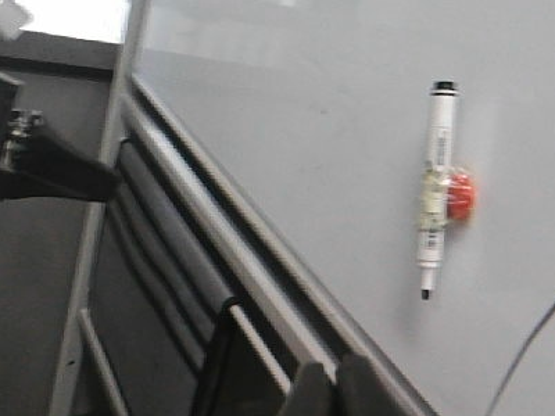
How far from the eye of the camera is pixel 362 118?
1.655 feet

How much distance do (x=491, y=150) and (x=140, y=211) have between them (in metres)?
0.584

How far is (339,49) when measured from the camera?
0.534 metres

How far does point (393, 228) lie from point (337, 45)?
0.159m

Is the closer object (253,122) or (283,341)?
(283,341)

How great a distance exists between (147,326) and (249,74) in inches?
14.36

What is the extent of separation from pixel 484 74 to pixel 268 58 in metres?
0.273

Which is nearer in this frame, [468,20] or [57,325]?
[468,20]

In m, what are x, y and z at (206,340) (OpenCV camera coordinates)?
(-0.075, 0.139, 0.720)

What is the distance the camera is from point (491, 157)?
396 millimetres

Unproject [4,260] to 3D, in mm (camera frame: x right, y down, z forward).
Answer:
(-413, 80, 1082)

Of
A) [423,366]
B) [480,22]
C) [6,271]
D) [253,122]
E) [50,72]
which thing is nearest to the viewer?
[480,22]

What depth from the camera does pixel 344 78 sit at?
527 millimetres

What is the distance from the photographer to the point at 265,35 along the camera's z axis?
0.639 meters

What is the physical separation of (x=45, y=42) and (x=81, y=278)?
368 millimetres

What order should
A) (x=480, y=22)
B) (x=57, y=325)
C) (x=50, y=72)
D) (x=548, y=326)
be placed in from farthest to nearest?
(x=57, y=325)
(x=50, y=72)
(x=480, y=22)
(x=548, y=326)

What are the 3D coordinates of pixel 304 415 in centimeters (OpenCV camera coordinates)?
(0.4, 2.8, 9.0)

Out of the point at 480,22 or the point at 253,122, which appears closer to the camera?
the point at 480,22

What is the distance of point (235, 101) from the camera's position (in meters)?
0.692

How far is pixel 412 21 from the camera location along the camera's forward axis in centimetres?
46.0

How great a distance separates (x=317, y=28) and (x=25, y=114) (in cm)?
23.8

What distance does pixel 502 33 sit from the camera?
0.391 metres

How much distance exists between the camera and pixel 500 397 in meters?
0.387
